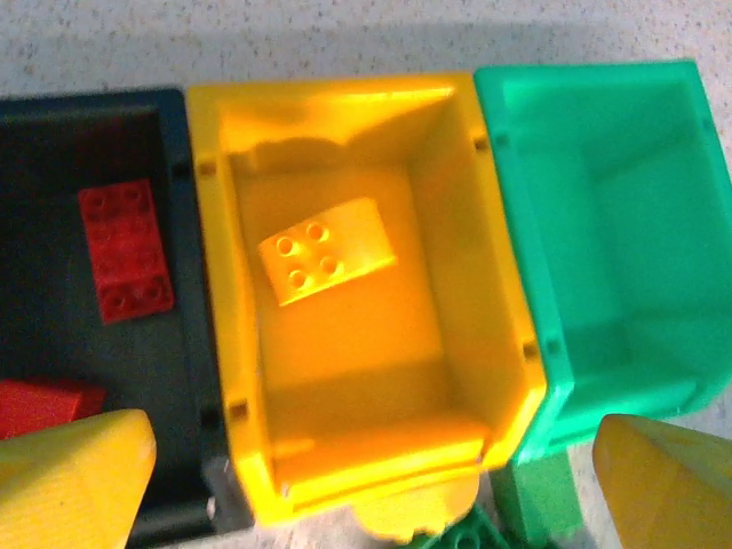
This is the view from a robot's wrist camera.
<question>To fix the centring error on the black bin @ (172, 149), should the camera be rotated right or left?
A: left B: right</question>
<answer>A</answer>
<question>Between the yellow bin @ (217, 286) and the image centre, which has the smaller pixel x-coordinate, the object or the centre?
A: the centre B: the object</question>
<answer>B</answer>
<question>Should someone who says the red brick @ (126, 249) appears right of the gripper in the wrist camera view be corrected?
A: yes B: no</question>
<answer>A</answer>
